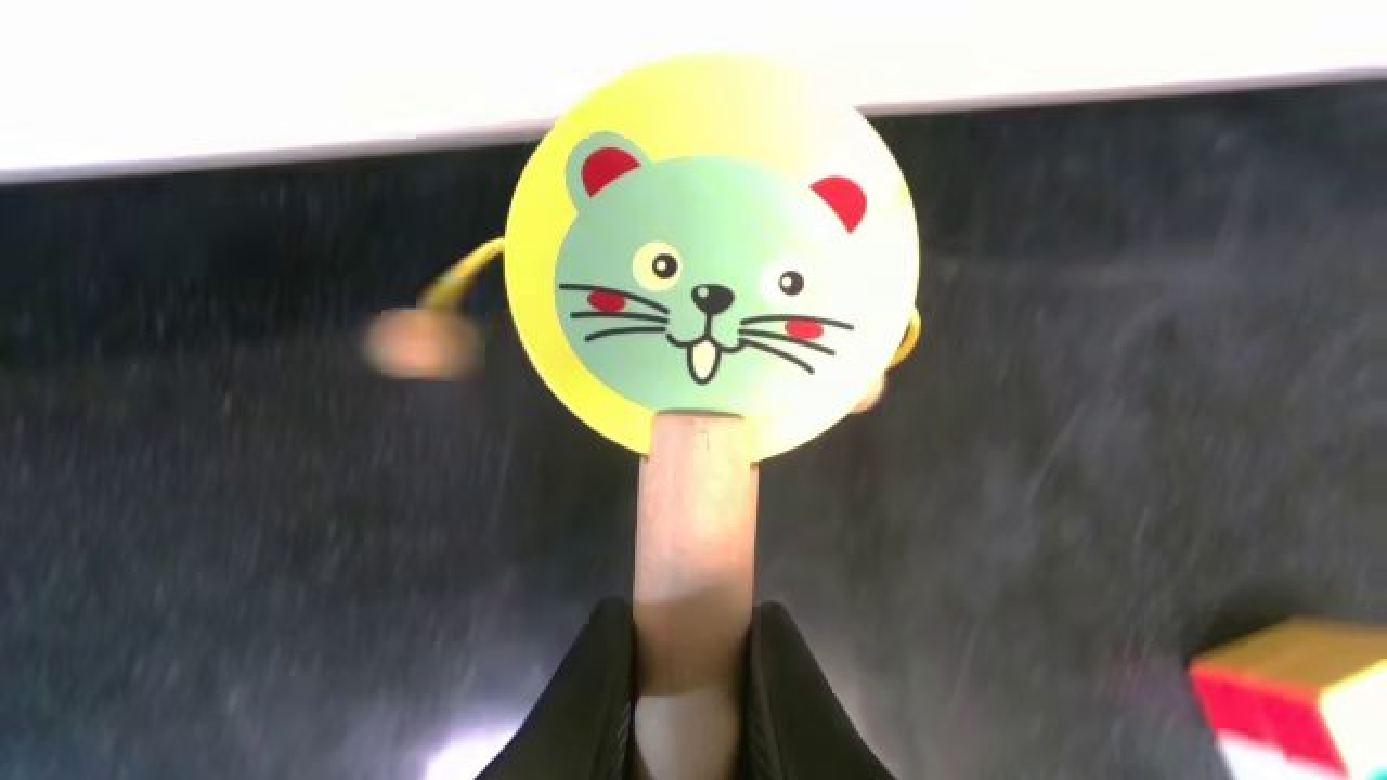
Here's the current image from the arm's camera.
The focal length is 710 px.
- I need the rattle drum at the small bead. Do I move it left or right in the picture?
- Left
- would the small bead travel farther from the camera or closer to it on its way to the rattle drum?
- Closer
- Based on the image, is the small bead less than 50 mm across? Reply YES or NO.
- YES
